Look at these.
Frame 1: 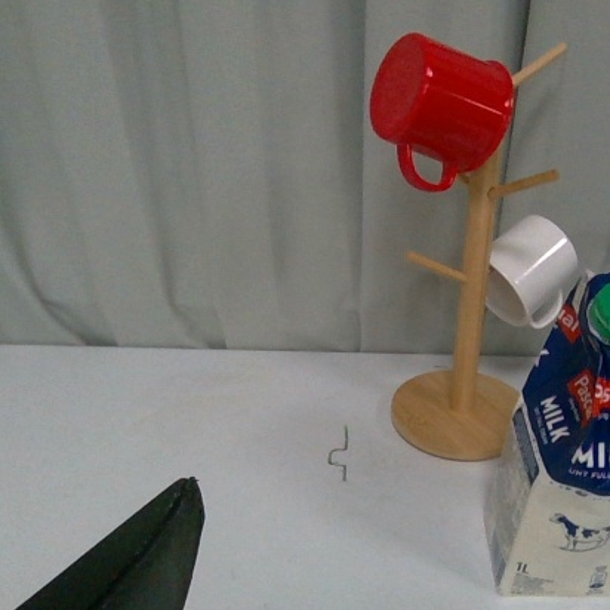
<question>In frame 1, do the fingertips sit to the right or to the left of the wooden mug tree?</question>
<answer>left</answer>
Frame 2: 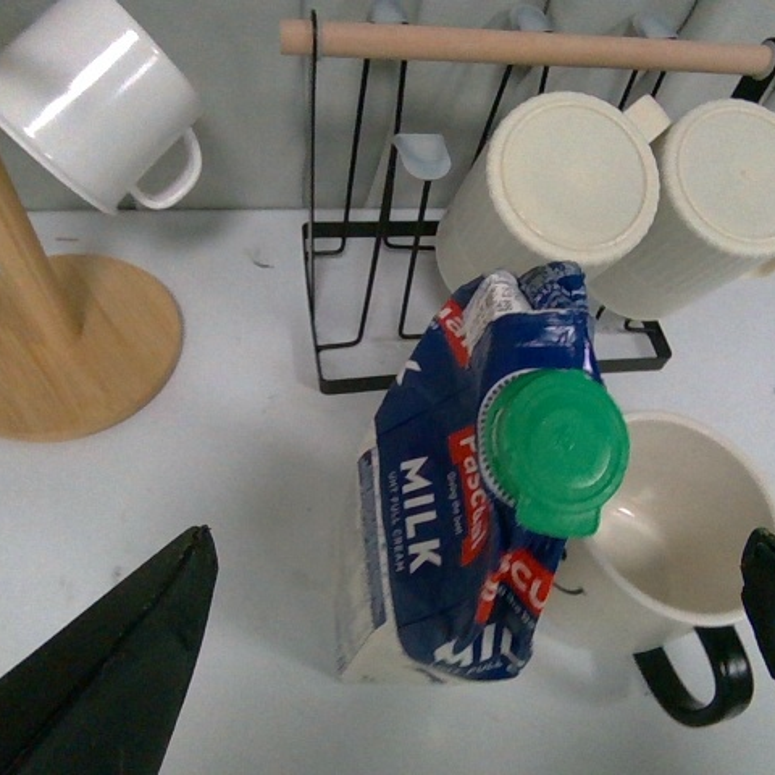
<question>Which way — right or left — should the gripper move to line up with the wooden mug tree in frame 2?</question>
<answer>left</answer>
